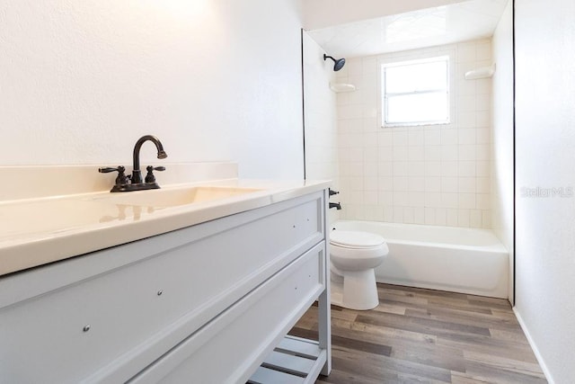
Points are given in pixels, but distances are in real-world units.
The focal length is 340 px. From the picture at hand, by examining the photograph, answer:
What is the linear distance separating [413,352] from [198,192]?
1337 millimetres

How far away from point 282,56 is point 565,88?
157 cm

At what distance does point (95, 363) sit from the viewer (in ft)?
1.63

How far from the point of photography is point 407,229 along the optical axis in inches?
129

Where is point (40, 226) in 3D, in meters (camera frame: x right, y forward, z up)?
(-0.41, 0.57, -0.06)

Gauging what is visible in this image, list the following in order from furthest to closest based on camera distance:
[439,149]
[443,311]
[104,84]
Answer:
[439,149]
[443,311]
[104,84]

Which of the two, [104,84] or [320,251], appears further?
[320,251]

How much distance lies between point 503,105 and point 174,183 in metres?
2.35

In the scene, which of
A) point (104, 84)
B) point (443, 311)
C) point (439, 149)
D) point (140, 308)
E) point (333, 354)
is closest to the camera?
point (140, 308)

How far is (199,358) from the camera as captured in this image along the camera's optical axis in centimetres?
72

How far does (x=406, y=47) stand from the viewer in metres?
3.16

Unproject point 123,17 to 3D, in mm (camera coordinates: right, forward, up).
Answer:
(-568, 1188, 604)

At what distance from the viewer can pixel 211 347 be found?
2.49 feet

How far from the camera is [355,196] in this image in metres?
3.58

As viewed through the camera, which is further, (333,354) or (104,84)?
(333,354)

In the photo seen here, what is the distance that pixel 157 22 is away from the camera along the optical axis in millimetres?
1326

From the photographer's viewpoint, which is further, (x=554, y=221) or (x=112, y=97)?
(x=554, y=221)

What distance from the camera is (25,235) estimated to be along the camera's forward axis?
0.44 meters

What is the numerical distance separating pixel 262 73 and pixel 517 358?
2.01 metres

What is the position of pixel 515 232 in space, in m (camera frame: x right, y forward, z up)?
(1.45, 2.18, -0.26)

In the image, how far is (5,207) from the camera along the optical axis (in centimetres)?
80

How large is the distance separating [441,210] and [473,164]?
1.68ft

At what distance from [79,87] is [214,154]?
670 millimetres
